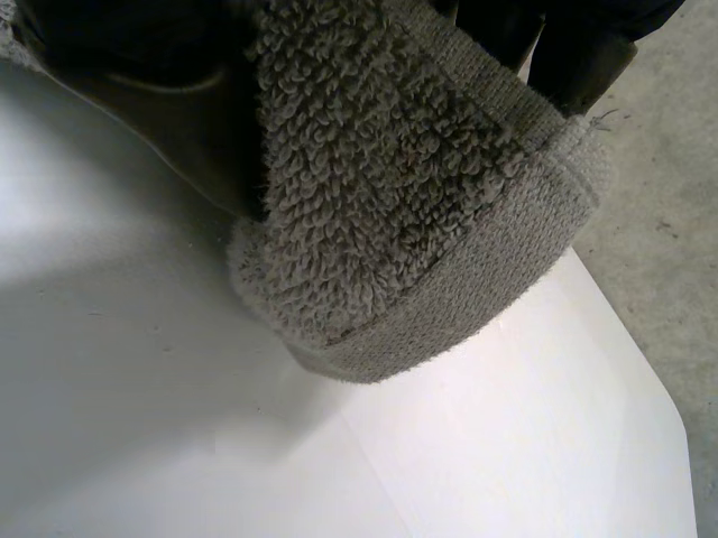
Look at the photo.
Work out how far point <698, 103> is from the camera's viewpoint. Report lengths in cm. Answer in a sentence.
Answer:
Point <698, 103> sits about 51.5 cm away.
Distance of point <653, 302> relative to point <696, 84> in cm? Tell me briefly.
Answer:
Around 27.1 cm, point to point.
How far off is point <687, 348> from whoever took this picture in cm? Tell me briefly.
Answer:
57.7 cm or so.
Estimate, in the real 3D scene, the distance from point <594, 268> to point <687, 348>. Report lengths in cm. Tell me briefly.
Answer:
Somewhere around 15.2 cm.
Give the 3D distance separating point <702, 163> and point <698, 103>. Report lengths in cm. Answer in a sentence.
Answer:
I'd say 7.0 cm.
Figure out whether point <696, 84> or point <594, 268> is nearer the camera. Tell me briefly.
Answer:
point <696, 84>
Depth estimate for point <702, 163>, please. Report lengths in cm. Answer in a sentence.
Answer:
I'd estimate 52.5 cm.
